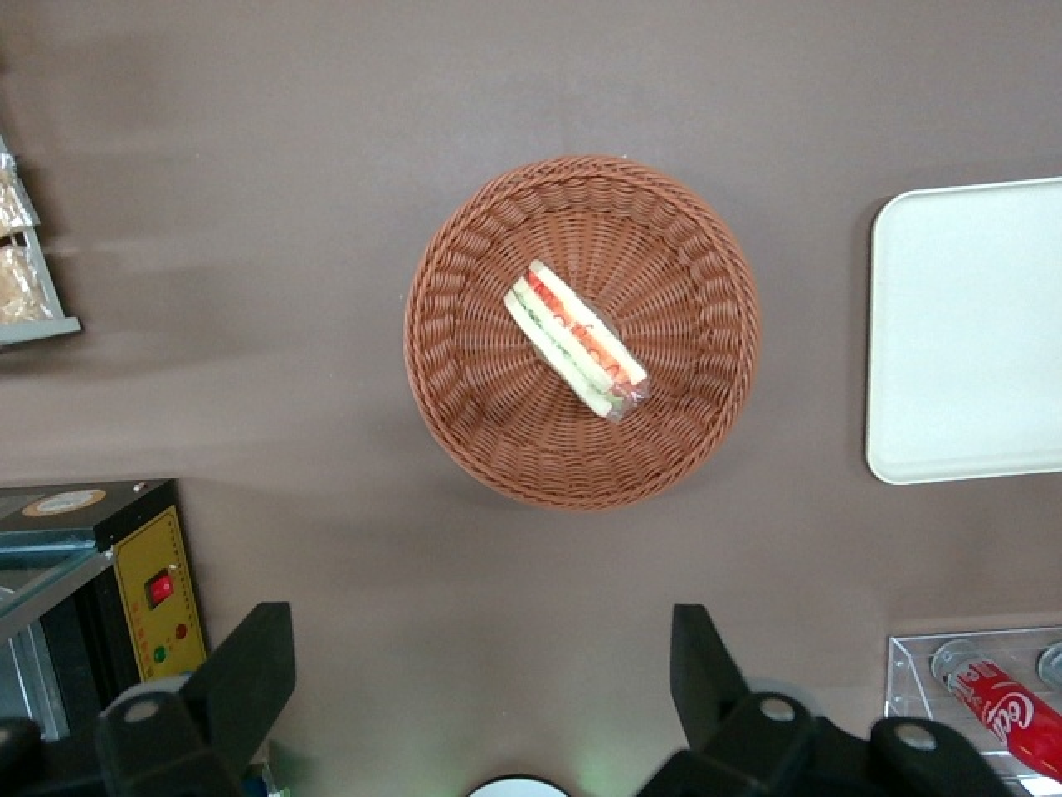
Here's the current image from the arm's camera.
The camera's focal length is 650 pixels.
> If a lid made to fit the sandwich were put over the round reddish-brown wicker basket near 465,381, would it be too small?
yes
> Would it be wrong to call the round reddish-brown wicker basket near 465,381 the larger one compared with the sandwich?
no
